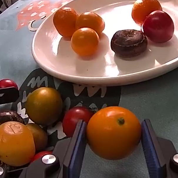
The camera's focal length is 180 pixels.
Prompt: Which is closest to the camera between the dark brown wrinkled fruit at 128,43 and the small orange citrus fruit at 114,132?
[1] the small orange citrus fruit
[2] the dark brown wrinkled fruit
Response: 1

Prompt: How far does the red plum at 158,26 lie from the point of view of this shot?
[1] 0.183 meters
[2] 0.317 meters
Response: 1

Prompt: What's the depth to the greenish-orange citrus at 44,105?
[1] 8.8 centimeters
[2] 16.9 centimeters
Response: 2

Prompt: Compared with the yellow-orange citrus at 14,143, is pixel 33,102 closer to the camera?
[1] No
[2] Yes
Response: 1

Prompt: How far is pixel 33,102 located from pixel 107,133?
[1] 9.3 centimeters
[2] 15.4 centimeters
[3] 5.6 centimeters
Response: 1

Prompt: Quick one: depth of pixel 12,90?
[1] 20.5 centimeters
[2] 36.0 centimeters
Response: 1

